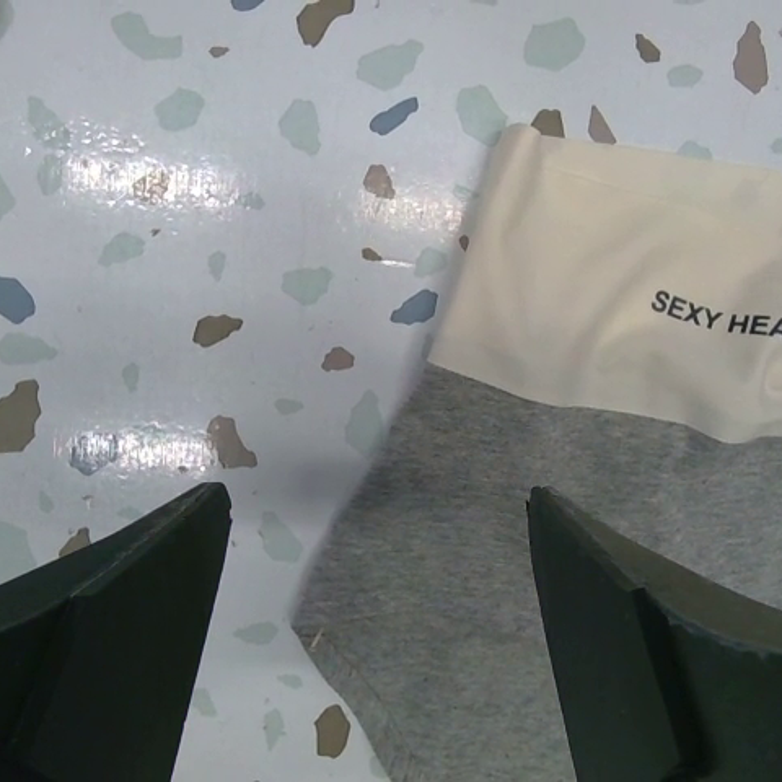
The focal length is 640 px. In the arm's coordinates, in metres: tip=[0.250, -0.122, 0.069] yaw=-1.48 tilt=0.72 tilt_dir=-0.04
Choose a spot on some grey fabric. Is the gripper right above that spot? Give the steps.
Grey fabric: at (419, 615)
Going straight down, the gripper lands at: (365, 448)
Offset right in the picture ≈ 0.018 m
Offset up in the picture ≈ -0.059 m
Picture right, in the arm's axes = (cos(yaw), sin(yaw)) = (cos(-1.48), sin(-1.48)) = (0.091, -0.996)
Picture up, in the arm's axes = (-sin(yaw), cos(yaw)) = (0.996, 0.091)
Move = offset right × picture right + offset up × picture up = 0.018 × (0.091, -0.996) + (-0.059) × (0.996, 0.091) = (-0.057, -0.023) m
New position = tip + move = (0.250, -0.122) + (-0.057, -0.023) = (0.193, -0.145) m
Length of the move = √((-0.057)² + (-0.023)²) = 0.061 m
Lined up (within 0.02 m)? 0.061 ≥ 0.02, so no
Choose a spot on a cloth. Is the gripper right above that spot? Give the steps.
Cloth: at (751, 452)
Going straight down, the gripper lands at: (365, 448)
Offset right in the picture ≈ 0.135 m
Offset up in the picture ≈ -0.004 m
Picture right, in the arm's axes = (cos(yaw), sin(yaw)) = (cos(-1.48), sin(-1.48)) = (0.091, -0.996)
Picture up, in the arm's axes = (-sin(yaw), cos(yaw)) = (0.996, 0.091)
Move = offset right × picture right + offset up × picture up = 0.135 × (0.091, -0.996) + (-0.004) × (0.996, 0.091) = (0.008, -0.135) m
New position = tip + move = (0.250, -0.122) + (0.008, -0.135) = (0.258, -0.257) m
Length of the move = √(0.008² + (-0.135)²) = 0.135 m
Lined up (within 0.02 m)? 0.135 ≥ 0.02, so no
